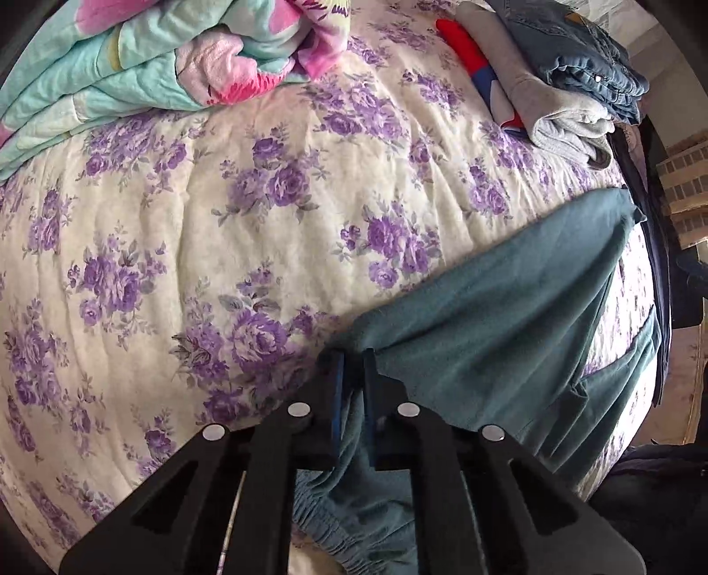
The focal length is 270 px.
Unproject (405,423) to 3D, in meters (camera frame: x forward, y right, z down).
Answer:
(0.072, 0.015, 0.039)

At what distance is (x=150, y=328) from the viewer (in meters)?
0.104

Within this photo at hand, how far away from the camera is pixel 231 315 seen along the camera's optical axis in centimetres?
11.5

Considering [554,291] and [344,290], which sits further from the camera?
[554,291]

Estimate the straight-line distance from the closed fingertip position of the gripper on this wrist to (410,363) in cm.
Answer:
3.0

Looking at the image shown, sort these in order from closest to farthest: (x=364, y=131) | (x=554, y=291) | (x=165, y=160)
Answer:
(x=165, y=160) → (x=364, y=131) → (x=554, y=291)

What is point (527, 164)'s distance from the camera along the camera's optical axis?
20.2cm

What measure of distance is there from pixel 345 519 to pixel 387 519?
0.083 feet

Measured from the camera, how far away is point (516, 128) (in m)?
0.199

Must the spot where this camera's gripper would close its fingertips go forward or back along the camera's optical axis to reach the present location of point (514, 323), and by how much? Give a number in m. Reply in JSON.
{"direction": "forward", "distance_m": 0.025}

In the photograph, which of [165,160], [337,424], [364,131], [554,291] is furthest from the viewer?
[554,291]

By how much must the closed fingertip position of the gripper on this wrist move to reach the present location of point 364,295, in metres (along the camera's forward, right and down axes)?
(0.001, 0.006, -0.032)

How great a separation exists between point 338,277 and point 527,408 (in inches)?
6.64

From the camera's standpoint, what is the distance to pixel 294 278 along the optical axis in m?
0.124

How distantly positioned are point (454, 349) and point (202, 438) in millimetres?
126

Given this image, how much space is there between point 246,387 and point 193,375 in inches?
1.05

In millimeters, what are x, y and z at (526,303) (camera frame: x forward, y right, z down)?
(161, 121, 9)

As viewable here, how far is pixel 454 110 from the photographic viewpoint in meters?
0.185

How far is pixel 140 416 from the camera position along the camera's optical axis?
94 millimetres

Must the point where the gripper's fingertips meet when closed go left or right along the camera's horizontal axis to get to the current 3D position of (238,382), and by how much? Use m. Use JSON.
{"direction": "left", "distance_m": 0.052}

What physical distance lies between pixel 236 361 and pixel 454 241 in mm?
141

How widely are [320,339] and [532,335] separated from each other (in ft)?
0.483

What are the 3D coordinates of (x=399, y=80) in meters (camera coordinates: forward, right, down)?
(0.173, 0.039, -0.175)

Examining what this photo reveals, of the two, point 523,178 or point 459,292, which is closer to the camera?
point 459,292

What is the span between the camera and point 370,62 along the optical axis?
0.169 metres

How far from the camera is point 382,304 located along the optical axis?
0.134m

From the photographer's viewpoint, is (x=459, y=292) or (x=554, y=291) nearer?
(x=459, y=292)
